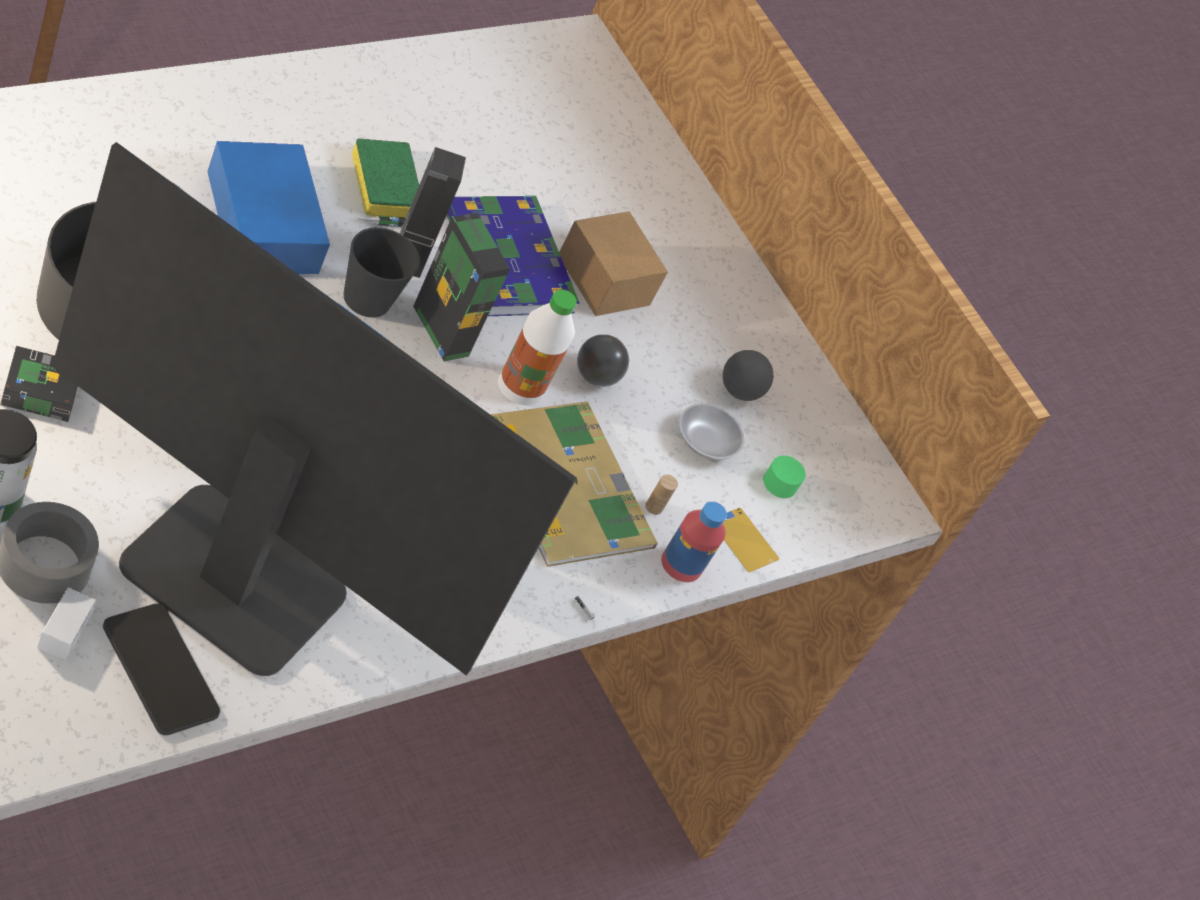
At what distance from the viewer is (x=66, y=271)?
2.898 meters

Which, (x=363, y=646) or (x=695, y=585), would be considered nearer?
(x=363, y=646)

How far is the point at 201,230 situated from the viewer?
7.872 ft

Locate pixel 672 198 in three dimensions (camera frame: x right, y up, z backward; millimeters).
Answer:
(100, 349, -3353)

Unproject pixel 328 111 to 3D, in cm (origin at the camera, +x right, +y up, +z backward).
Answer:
(-36.2, 45.1, -322.6)

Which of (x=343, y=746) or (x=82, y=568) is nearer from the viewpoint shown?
(x=82, y=568)

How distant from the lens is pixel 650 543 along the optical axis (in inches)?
115.73

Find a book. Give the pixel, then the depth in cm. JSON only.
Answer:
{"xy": [597, 490], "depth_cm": 296.3}

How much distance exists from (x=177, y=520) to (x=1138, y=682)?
2176 mm

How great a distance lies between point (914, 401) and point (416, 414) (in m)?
0.946

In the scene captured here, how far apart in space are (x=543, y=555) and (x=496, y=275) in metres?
0.342

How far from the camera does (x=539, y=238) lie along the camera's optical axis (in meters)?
3.185

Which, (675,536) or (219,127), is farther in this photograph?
(219,127)

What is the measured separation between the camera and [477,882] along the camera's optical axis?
3.609 m

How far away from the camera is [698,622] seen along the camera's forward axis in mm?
3644

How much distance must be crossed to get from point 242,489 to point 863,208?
3.249 ft

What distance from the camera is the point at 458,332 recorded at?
298.0 centimetres

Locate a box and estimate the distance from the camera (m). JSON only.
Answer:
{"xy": [433, 202], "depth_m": 2.992}

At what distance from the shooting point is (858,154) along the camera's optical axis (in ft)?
10.304
